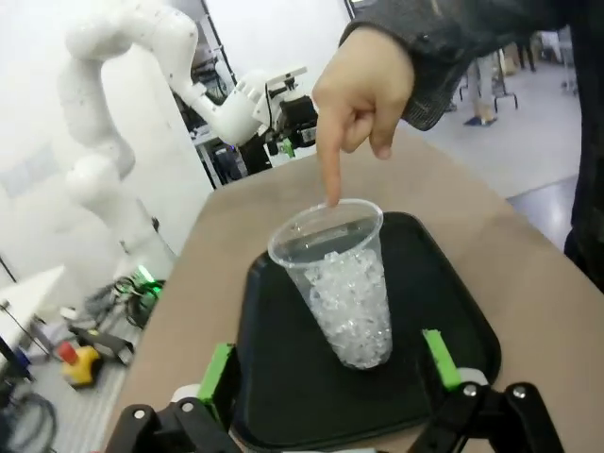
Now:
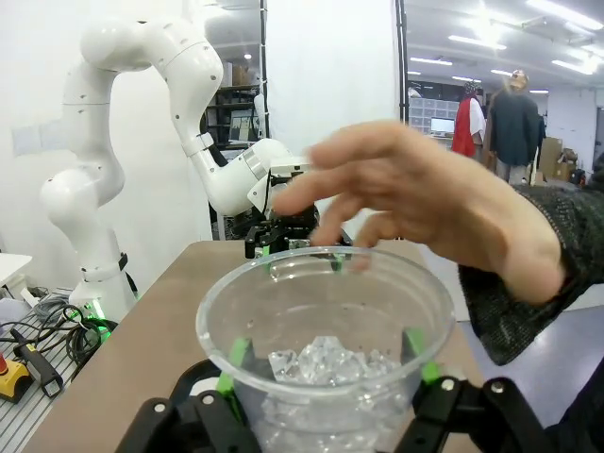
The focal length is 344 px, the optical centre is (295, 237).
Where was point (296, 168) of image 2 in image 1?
[287, 75]
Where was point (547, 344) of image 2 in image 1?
[560, 211]
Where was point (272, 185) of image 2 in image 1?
[271, 98]
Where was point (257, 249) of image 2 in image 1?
[277, 147]
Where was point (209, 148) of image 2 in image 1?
[205, 95]
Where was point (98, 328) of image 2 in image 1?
[152, 289]
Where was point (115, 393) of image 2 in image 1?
[193, 306]
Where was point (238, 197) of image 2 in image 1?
[245, 121]
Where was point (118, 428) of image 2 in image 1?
[207, 327]
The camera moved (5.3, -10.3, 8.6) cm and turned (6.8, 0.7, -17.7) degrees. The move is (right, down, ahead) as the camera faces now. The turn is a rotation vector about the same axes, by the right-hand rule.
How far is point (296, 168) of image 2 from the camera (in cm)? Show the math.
In image 1: (287, 75)
Lens distortion: too large to triangulate
Depth by eye ≈ 50.2 cm
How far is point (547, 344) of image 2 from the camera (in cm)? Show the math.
In image 1: (560, 211)
Lens distortion: too large to triangulate
Depth by eye ≈ 161.4 cm
